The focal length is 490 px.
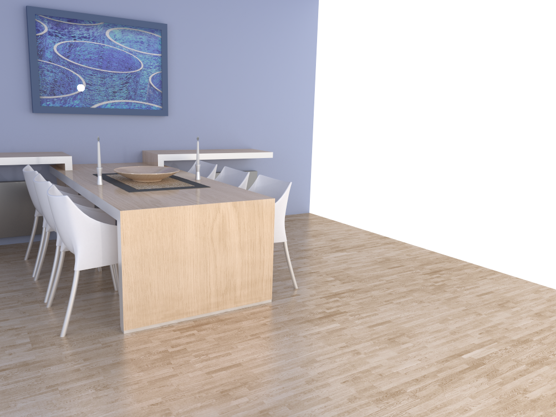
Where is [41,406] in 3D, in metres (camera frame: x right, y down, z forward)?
(-1.01, 0.85, 2.12)

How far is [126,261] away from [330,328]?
1.26m

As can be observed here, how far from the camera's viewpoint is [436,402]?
88.0 inches

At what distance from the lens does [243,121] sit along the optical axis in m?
5.62

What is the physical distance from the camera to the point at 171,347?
2676mm

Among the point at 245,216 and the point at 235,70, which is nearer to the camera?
the point at 245,216

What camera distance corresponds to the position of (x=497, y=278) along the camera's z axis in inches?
157

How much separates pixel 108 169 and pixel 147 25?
1.51 m

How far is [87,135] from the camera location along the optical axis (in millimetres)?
4730

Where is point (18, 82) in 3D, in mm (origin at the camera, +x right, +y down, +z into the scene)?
(-2289, -1106, 4337)

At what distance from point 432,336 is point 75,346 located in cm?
202

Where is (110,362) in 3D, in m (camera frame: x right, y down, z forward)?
(-0.85, 0.78, 2.50)

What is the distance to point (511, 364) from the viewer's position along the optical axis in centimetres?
260

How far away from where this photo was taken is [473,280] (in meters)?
3.93

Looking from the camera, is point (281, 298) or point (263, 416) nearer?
point (263, 416)

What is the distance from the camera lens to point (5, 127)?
4.35 metres

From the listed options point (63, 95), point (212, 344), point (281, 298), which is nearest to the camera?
point (212, 344)

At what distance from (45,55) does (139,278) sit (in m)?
2.66

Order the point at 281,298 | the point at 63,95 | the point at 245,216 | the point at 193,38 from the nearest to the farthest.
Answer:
1. the point at 245,216
2. the point at 281,298
3. the point at 63,95
4. the point at 193,38

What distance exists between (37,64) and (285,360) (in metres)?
3.46

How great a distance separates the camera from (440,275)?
4.02 m

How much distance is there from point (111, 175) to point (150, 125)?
3.89 ft

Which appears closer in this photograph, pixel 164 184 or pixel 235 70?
pixel 164 184
